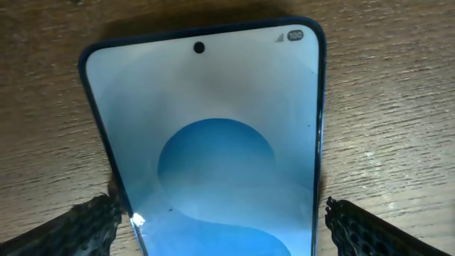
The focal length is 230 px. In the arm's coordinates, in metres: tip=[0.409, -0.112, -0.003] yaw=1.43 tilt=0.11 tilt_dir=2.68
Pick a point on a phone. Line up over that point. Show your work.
Phone: at (206, 94)
Where the gripper would land: (225, 210)
Error right in the image ≈ -0.006 m
Error up in the image ≈ 0.049 m
Image right, in the arm's axes = (cos(yaw), sin(yaw)) = (cos(1.43), sin(1.43)) = (0.140, 0.990)
Image up, in the arm's axes = (-sin(yaw), cos(yaw)) = (-0.990, 0.140)
Move = error right * image right + error up * image up = -0.006 * (0.140, 0.990) + 0.049 * (-0.990, 0.140) = (-0.049, 0.001) m
New position = tip + move = (0.409, -0.112) + (-0.049, 0.001) = (0.360, -0.111) m
Distance to move = sqrt((-0.049)^2 + 0.001^2) = 0.049 m
Lined up before moving (within 0.02 m)? 0.049 >= 0.02, so no
